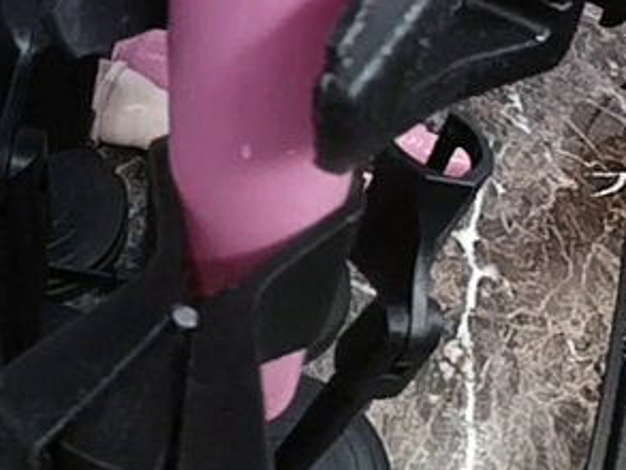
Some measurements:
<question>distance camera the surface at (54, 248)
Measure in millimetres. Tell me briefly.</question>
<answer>The depth is 348 mm.</answer>
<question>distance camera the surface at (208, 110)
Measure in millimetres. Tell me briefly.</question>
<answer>The depth is 106 mm.</answer>
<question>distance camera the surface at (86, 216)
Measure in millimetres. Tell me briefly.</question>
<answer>The depth is 368 mm.</answer>
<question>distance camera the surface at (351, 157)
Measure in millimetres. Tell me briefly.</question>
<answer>The depth is 85 mm.</answer>
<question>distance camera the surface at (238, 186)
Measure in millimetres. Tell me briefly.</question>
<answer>The depth is 115 mm.</answer>
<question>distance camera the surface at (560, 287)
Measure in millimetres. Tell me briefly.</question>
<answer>The depth is 453 mm.</answer>
